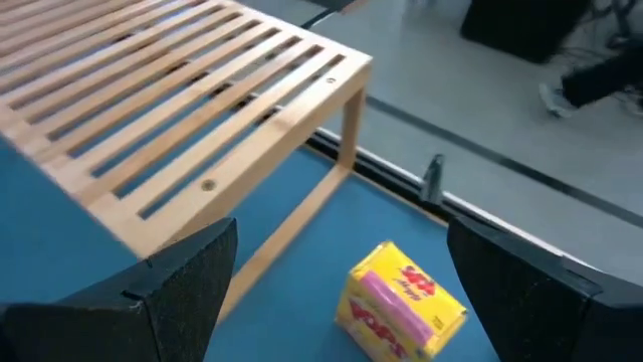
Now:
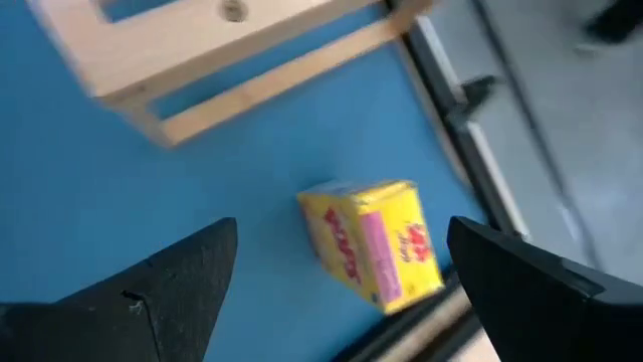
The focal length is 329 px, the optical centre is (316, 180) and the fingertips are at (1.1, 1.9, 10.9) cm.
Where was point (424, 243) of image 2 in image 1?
[424, 279]
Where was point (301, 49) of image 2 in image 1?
[288, 210]
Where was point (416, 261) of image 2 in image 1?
[426, 296]
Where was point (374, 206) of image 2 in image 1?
[365, 269]
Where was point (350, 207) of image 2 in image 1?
[349, 281]
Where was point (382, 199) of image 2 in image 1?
[369, 261]
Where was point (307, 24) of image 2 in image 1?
[265, 171]
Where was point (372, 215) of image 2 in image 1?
[367, 276]
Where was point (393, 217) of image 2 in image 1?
[384, 269]
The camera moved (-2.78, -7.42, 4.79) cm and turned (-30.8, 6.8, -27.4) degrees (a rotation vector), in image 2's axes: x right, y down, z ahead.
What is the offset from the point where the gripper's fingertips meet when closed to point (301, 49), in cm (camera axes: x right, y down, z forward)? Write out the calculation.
Match in image 1: (288, 210)
Lens distortion: small
Without the rotation = (288, 210) rotated by (30.8, -6.8, 27.4) degrees = (277, -2)
Parallax in y = -2 − 49 = -51 px
Pixels from centre = -2 − 180 = -182 px
Depth = (focal length × move down − pixels from centre × move ahead) / parallax = (329 × (-7.42) − (-182) × 4.79) / (-51) = (-2441.18 − (-871.78)) / (-51) = -1569.4 / (-51) = 30.8 cm
Right of the camera = (x − centre x) × depth / focal length = (301 − 316) × 30.8 / 329 = -1.4 cm
Down from the camera = (y − centre y) × depth / focal length = (49 − 180) × 30.8 / 329 = -12.3 cm
From the fingertips = (right, down, depth) − fingertips = (-1.4, -12.3, 30.8) − (1.1, 1.9, 10.9) = (-2.5, -14.2, 19.9) cm
Between the fingers? no
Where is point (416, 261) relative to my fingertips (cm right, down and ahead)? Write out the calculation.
Match in image 1: (426, 296)
Lens distortion: small
Without the rotation = (426, 296) rotated by (30.8, -6.8, 27.4) degrees = (360, 145)
Parallax in y = 145 − 261 = -116 px
Pixels from centre = 145 − 180 = -35 px
Depth = (focal length × move down − pixels from centre × move ahead) / parallax = (329 × (-7.42) − (-35) × 4.79) / (-116) = (-2441.18 − (-167.65)) / (-116) = -2273.53 / (-116) = 19.6 cm
Right of the camera = (x − centre x) × depth / focal length = (416 − 316) × 19.6 / 329 = 6.0 cm
Down from the camera = (y − centre y) × depth / focal length = (261 − 180) × 19.6 / 329 = 4.8 cm
From the fingertips = (right, down, depth) − fingertips = (6.0, 4.8, 19.6) − (1.1, 1.9, 10.9) = (4.9, 2.9, 8.7) cm
Between the fingers? no
